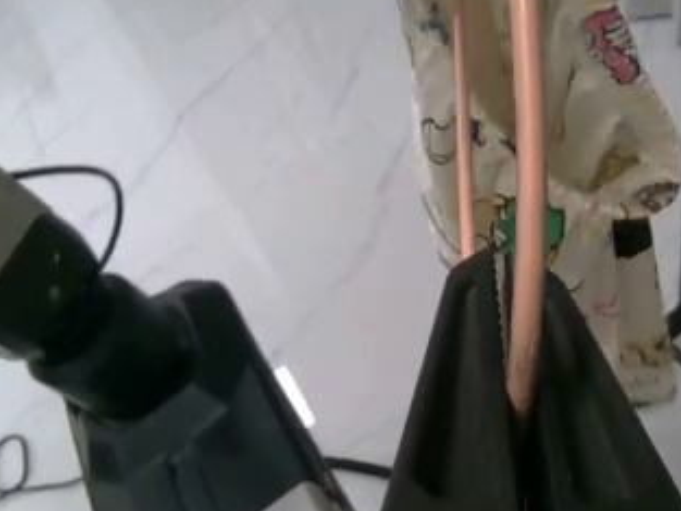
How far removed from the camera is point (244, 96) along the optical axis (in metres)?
2.08

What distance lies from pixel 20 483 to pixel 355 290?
74.4 centimetres

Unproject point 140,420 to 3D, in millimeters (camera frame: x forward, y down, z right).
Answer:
(508, 116, -138)

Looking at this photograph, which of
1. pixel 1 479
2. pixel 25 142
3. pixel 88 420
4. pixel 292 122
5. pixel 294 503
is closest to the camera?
pixel 294 503

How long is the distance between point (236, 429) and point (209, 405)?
0.098ft

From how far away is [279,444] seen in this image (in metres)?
0.46

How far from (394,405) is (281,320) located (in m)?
0.34

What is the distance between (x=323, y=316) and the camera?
4.789 feet

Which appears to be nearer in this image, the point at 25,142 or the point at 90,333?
the point at 90,333

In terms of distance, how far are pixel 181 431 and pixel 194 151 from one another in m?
1.57

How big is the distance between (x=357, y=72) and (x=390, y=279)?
2.474 feet

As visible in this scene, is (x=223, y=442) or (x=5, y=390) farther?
(x=5, y=390)

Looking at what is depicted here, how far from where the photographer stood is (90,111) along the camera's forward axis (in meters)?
2.30

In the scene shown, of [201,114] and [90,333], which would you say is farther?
[201,114]

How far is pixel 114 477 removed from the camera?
49.4cm

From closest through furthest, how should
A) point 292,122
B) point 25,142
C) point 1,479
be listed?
point 1,479 → point 292,122 → point 25,142

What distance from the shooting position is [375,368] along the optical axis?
133.3 cm

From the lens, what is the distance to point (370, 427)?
1256 millimetres

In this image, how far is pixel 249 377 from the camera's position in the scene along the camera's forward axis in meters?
0.50

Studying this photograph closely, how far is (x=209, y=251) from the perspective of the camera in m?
1.70

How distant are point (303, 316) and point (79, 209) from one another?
0.81 metres

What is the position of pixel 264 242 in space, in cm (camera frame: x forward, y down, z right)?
(165.8, -2.8, -16.7)

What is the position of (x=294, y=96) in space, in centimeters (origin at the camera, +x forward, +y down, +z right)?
(199.7, -43.3, -11.7)
